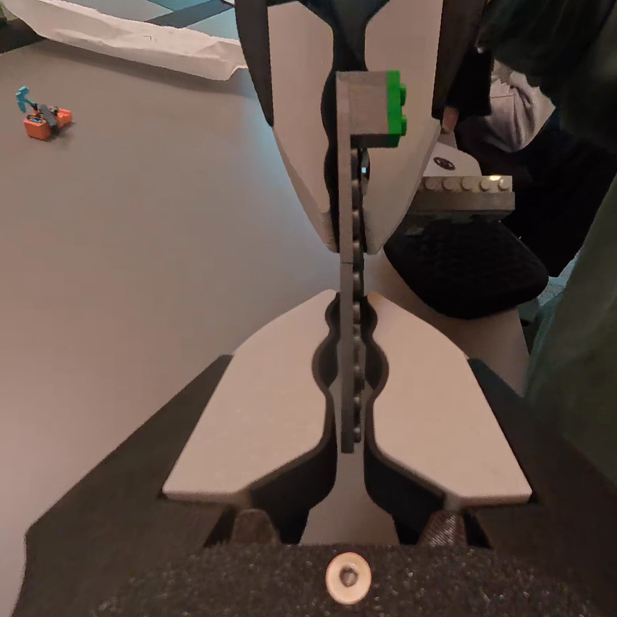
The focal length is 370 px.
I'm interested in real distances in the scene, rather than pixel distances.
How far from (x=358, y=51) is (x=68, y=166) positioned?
0.284m

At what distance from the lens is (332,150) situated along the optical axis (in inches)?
5.82

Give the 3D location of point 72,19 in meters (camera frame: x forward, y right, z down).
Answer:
(0.445, -0.244, -0.306)

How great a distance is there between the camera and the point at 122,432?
203 millimetres

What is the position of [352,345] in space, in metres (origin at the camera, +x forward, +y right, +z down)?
(0.108, 0.014, 0.011)

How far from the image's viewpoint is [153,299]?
0.264 metres

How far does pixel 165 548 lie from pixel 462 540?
0.147 ft

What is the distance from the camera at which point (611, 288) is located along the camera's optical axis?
220 mm

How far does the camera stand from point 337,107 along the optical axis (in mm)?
102

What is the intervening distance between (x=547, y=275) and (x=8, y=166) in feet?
1.598

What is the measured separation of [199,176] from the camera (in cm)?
37.1

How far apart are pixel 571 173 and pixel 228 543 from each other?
38.00 inches

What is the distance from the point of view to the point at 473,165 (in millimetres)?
563

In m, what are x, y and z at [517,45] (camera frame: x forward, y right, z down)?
(0.262, 0.155, -0.193)

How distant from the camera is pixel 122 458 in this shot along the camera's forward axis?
0.072 m

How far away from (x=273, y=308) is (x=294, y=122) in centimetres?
15.0

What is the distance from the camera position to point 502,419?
7.3 cm
